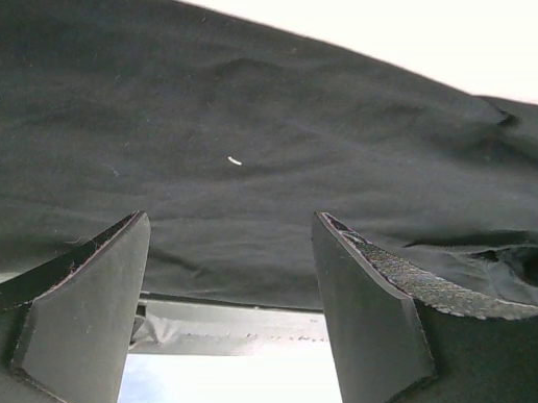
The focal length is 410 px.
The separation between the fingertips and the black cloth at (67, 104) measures 8.4 cm.
